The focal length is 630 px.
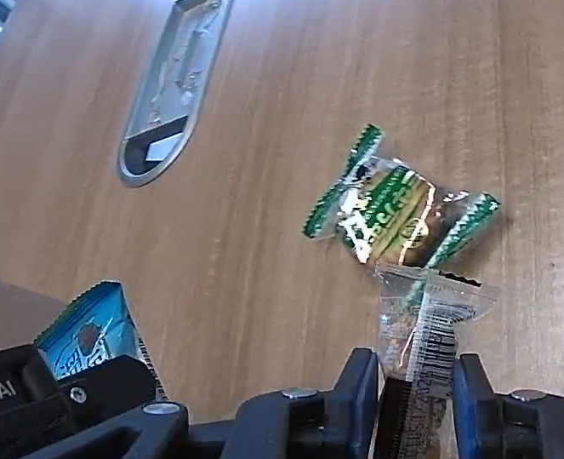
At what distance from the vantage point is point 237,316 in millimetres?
339

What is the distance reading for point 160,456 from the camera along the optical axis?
81 mm

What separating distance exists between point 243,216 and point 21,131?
1.402 feet

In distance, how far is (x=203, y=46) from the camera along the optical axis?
0.483 m

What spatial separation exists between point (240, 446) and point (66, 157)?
52.5 cm

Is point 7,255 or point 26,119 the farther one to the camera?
point 26,119

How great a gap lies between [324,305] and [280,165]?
0.097 metres

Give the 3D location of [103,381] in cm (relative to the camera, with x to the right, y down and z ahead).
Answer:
(-4.5, 3.7, 15.1)

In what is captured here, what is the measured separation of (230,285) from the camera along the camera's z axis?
35.2 centimetres

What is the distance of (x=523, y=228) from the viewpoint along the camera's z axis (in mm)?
252

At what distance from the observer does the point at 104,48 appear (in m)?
0.615

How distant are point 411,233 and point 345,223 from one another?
34mm

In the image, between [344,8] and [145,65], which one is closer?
[344,8]

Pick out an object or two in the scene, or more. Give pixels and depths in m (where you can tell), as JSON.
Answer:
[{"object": "oval metal cable tray", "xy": [183, 65]}, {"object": "barcode", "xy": [425, 358], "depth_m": 0.126}, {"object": "green-and-clear biscuit packet", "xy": [400, 218]}]

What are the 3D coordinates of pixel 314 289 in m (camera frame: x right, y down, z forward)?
(0.016, 0.029, 0.311)

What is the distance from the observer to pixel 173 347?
0.363 meters

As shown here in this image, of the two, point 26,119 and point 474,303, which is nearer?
point 474,303

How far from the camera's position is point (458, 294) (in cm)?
13.1
